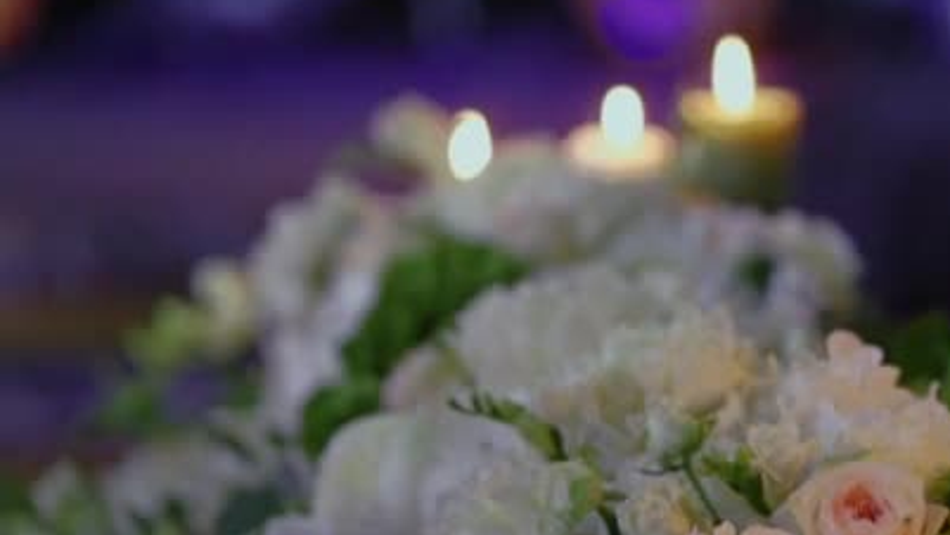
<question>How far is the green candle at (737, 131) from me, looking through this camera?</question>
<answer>~2.38 meters.</answer>
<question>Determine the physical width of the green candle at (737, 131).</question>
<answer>~0.08 meters.</answer>
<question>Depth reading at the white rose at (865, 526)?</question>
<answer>~1.50 meters.</answer>
